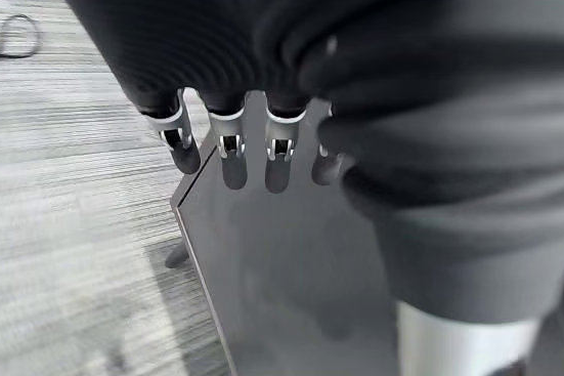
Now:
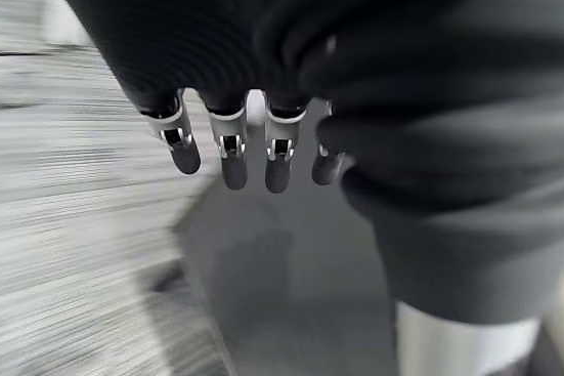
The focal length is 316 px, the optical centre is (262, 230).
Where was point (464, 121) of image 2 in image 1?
on the gripper
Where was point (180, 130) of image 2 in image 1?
on the gripper
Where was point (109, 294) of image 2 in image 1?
[119, 267]
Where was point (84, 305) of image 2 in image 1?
[92, 279]
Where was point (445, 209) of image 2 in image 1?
on the gripper
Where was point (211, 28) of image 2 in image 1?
on the gripper
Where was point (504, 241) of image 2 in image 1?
on the gripper
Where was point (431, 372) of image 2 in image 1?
on the gripper
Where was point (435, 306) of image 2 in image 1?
on the gripper
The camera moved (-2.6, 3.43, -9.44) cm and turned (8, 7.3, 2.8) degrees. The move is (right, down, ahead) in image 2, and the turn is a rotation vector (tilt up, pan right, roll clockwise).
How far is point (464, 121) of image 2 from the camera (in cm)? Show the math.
In image 1: it moves with the camera, so can't triangulate
Depth ≈ 5.2 cm
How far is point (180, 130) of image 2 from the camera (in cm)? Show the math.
In image 1: it moves with the camera, so can't triangulate
Depth ≈ 14.5 cm
